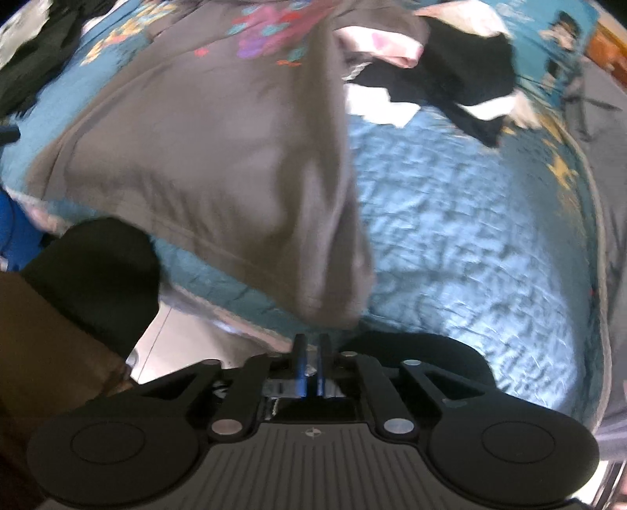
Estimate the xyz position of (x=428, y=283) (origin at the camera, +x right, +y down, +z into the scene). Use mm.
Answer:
(94, 9, 226)

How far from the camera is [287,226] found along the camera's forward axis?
0.684 feet

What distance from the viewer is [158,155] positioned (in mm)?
233

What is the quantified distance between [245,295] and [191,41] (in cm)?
39.9

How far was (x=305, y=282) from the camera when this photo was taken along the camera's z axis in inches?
7.70

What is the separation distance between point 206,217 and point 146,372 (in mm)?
485

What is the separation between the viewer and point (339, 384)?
0.092 meters

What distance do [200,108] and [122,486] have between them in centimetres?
31.2

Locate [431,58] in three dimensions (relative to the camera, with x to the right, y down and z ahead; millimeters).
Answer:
(130, -237, 240)

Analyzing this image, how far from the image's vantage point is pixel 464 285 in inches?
8.97

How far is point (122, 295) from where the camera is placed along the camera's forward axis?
21.5cm

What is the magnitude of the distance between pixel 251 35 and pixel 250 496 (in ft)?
1.604

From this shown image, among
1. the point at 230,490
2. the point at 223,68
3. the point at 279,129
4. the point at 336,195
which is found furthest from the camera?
the point at 223,68

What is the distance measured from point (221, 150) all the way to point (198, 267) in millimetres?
104

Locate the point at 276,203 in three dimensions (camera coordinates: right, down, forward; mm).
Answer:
(-28, -52, 214)

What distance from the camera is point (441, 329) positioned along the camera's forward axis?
0.213 meters

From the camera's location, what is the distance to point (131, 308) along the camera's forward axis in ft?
0.737

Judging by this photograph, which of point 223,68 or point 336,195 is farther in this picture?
point 223,68

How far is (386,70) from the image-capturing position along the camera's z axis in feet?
0.872

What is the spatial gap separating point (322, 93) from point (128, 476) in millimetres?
282

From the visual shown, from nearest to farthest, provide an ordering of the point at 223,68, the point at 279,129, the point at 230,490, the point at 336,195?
the point at 230,490
the point at 336,195
the point at 279,129
the point at 223,68

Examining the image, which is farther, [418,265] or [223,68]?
[223,68]

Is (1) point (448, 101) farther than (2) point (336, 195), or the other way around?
(1) point (448, 101)
